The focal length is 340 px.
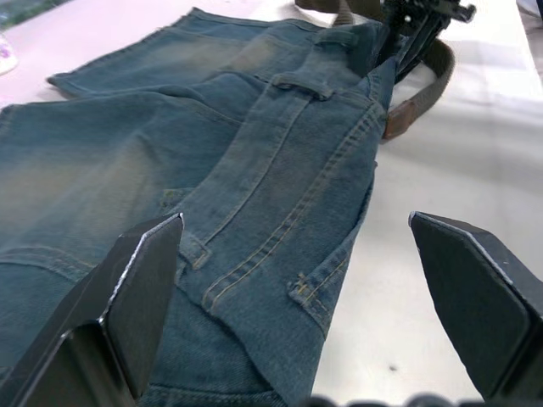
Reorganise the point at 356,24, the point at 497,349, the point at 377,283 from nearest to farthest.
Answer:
1. the point at 497,349
2. the point at 377,283
3. the point at 356,24

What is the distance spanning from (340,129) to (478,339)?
0.214 meters

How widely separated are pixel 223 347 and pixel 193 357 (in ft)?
0.053

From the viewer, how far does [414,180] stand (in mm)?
263

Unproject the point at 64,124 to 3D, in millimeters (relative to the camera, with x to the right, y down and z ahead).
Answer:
(-205, -78, 332)

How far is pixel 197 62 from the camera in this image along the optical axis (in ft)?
1.346

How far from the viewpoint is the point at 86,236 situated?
0.768ft

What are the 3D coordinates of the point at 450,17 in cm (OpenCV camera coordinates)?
(16.1, -16.5, 29.4)

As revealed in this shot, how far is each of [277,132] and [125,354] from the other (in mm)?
230

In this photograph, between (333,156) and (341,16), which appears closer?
(333,156)

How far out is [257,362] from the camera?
0.534 feet

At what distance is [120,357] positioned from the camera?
0.205 ft

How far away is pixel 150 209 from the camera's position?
0.816 feet

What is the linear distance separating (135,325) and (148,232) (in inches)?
0.87

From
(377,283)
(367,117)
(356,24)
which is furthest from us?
(356,24)

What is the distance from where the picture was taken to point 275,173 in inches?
10.10

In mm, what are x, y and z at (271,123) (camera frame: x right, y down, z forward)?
(1, -66, 280)

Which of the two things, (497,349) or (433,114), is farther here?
(433,114)

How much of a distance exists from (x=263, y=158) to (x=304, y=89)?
75mm

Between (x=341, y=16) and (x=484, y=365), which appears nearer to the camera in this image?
(x=484, y=365)

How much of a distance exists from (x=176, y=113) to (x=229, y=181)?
0.110 meters

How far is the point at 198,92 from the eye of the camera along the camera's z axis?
0.338 m

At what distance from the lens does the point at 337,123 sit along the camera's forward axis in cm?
26.9
